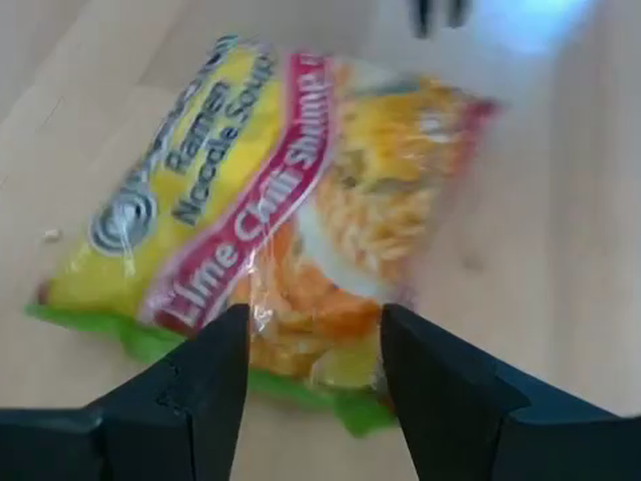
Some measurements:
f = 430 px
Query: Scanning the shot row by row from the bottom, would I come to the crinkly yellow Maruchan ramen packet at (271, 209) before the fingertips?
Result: no
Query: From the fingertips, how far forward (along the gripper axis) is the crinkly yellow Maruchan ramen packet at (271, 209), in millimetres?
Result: about 28 mm
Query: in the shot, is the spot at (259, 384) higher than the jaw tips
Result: no
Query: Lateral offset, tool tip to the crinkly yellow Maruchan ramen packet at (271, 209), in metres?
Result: left: 0.011 m
